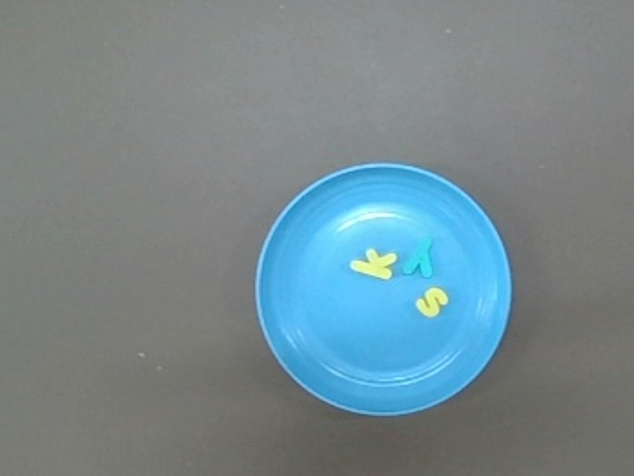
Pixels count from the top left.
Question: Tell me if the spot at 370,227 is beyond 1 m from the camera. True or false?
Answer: false

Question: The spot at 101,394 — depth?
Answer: around 0.600 m

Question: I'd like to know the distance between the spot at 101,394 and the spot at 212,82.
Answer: around 0.272 m

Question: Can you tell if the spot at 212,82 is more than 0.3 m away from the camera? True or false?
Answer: true

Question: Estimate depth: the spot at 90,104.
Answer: around 0.582 m

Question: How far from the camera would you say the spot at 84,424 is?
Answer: around 0.603 m

